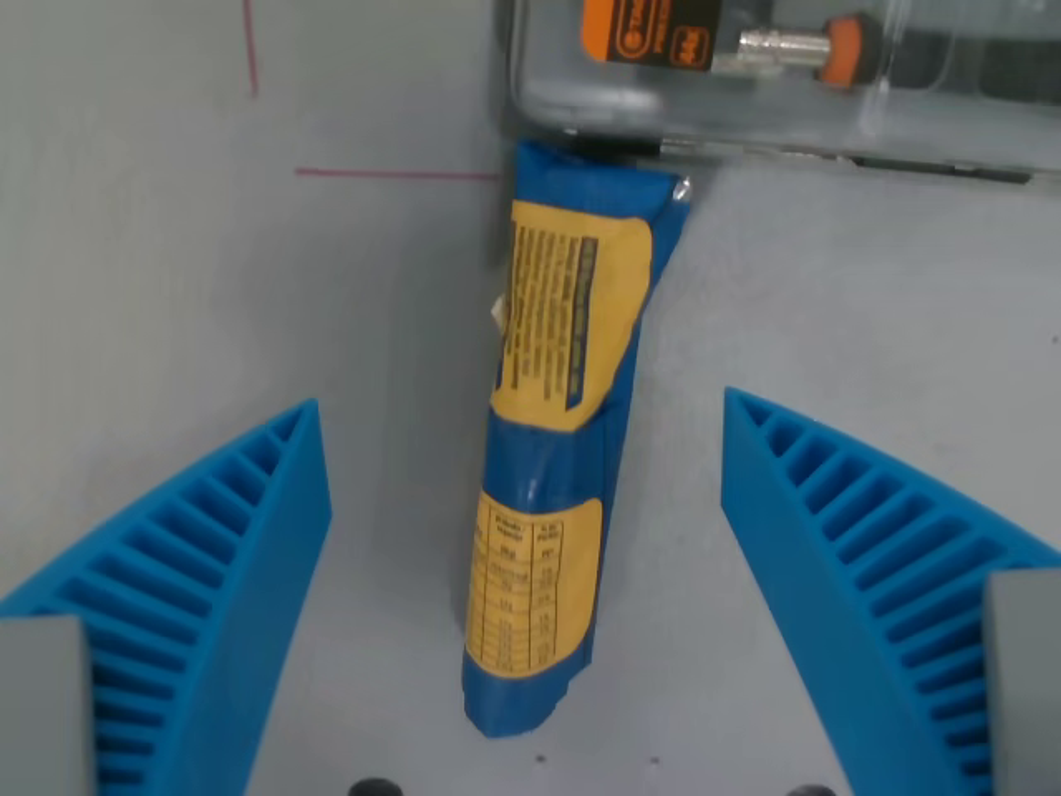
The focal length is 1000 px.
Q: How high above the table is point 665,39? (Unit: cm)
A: 2.3 centimeters.
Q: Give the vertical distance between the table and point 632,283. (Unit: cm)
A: 2.9 centimeters.
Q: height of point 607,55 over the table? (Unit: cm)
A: 2.1 centimeters.
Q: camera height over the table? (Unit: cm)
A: 22.4 centimeters.
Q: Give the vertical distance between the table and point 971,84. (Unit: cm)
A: 1.9 centimeters.
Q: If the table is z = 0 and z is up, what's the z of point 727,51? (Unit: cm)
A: 2.0 centimeters.
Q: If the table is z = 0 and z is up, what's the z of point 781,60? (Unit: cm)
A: 1.9 centimeters.
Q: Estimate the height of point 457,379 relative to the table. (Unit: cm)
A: 0.0 centimeters.
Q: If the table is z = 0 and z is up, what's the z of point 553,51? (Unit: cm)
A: 1.8 centimeters.
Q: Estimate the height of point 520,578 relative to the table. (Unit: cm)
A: 3.7 centimeters.
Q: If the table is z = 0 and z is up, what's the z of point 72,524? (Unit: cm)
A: 0.0 centimeters.
